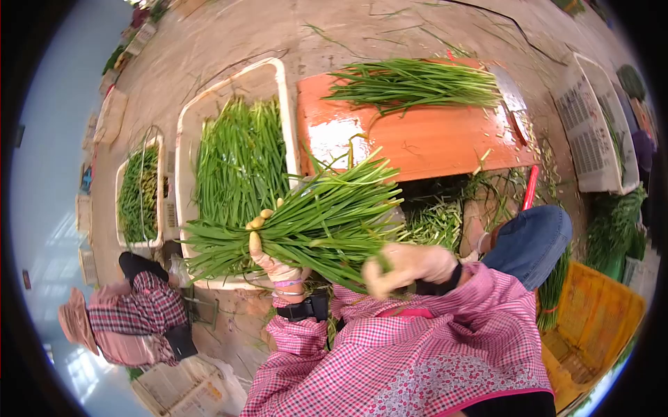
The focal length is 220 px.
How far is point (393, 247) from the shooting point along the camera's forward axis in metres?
0.295

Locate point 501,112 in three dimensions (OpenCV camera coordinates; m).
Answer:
(0.500, -0.274, 0.483)

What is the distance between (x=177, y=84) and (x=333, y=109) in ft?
4.871

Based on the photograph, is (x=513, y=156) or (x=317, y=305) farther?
(x=513, y=156)

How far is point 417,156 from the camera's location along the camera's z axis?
0.534 m

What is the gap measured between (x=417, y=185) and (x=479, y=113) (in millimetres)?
353

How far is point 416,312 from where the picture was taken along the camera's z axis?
33.4 cm

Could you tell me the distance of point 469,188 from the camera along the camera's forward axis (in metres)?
0.749

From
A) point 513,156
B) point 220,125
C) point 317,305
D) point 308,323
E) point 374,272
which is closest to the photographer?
point 374,272

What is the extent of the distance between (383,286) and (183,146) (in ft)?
2.575

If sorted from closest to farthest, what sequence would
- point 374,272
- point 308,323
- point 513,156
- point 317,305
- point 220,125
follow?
point 374,272 < point 308,323 < point 317,305 < point 513,156 < point 220,125

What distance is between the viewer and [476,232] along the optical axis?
0.655 meters

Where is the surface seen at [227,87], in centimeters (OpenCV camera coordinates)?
(-39.7, -40.5, 60.9)

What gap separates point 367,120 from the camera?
0.561 m

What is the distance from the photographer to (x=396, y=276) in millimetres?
267

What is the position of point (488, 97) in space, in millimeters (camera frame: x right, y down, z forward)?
(454, -319, 483)

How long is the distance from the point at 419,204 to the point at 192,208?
0.824 metres

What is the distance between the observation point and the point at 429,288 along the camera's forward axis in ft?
1.085

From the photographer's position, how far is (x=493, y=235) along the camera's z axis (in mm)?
514

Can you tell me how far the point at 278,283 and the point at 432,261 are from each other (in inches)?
10.76

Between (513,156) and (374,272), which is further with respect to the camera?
(513,156)

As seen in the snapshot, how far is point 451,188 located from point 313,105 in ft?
1.895

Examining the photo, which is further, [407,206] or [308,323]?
[407,206]
